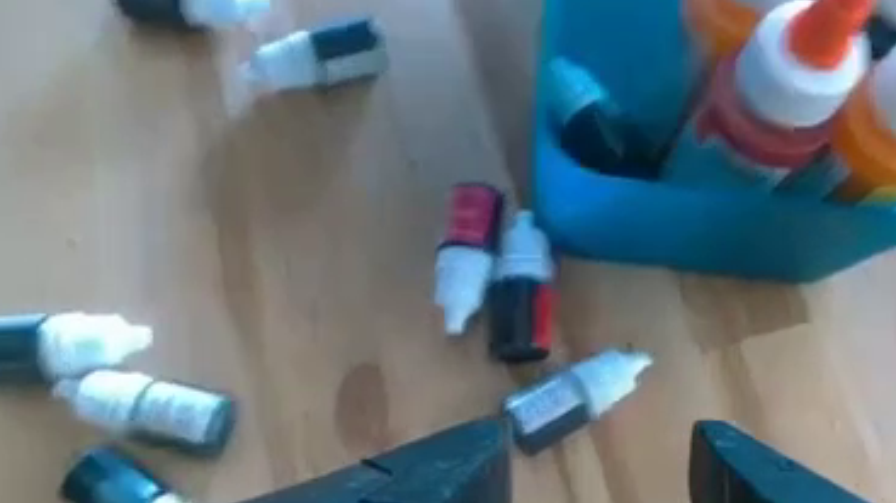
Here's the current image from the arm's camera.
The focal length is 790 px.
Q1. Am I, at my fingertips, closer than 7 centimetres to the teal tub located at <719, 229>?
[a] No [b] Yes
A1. [a] No

